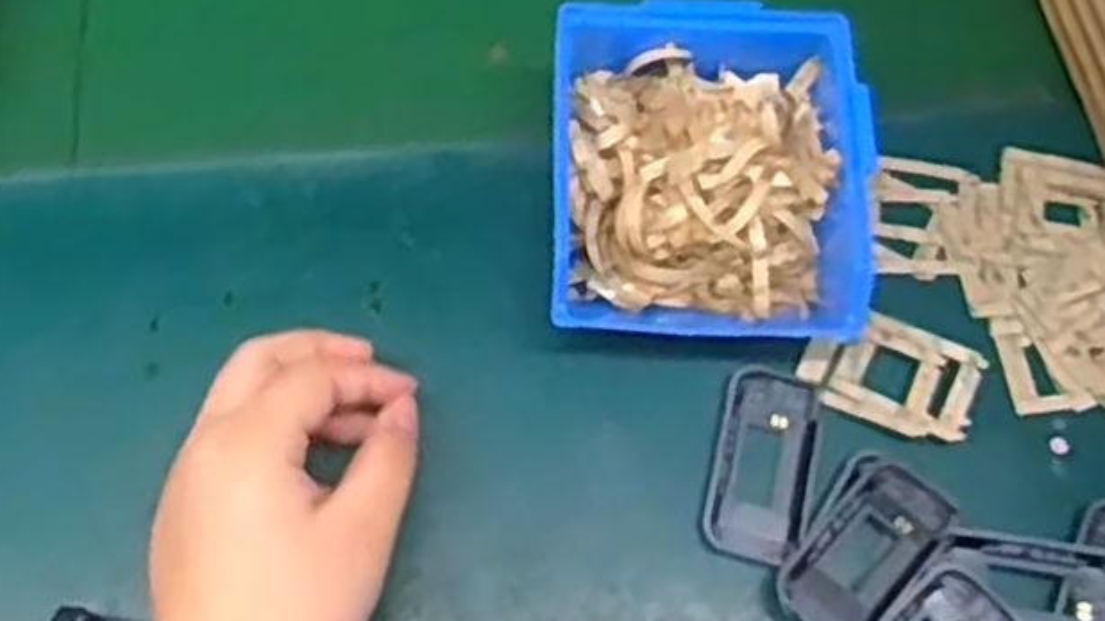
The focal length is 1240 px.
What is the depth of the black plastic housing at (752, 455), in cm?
49.9
